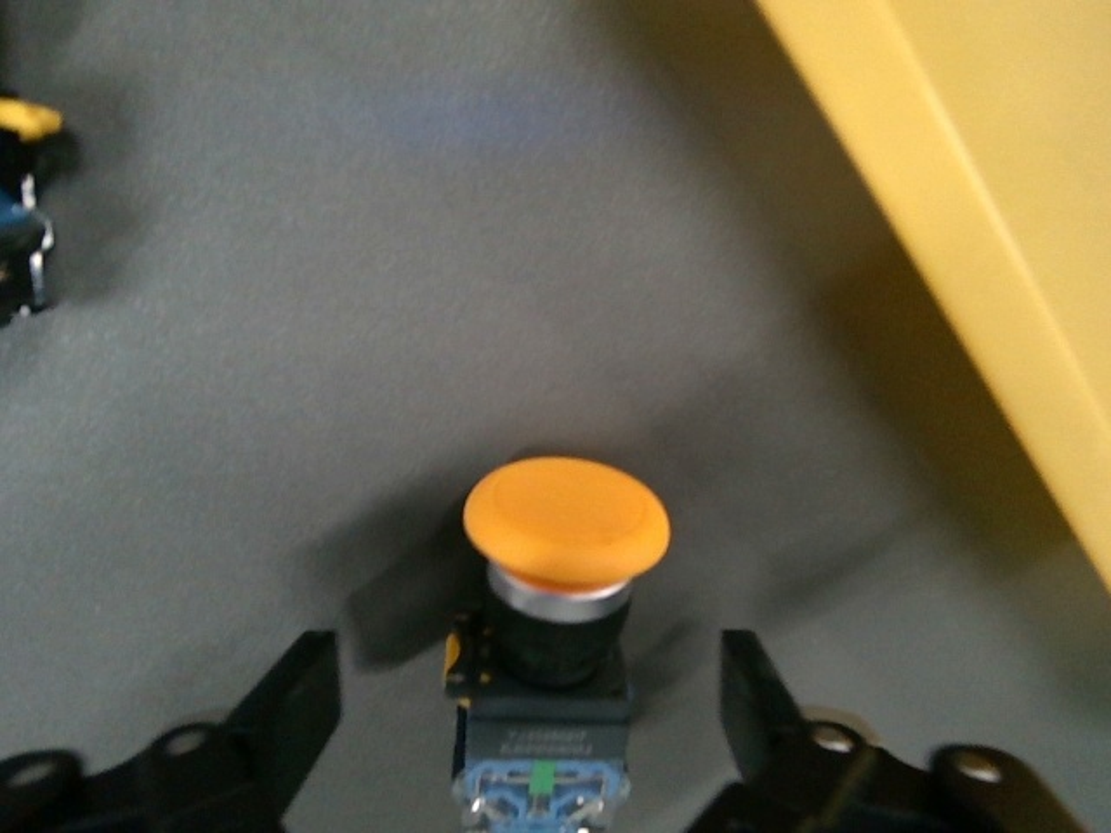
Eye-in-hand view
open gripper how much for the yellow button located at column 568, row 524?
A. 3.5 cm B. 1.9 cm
A

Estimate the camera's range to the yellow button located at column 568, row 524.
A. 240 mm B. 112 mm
B

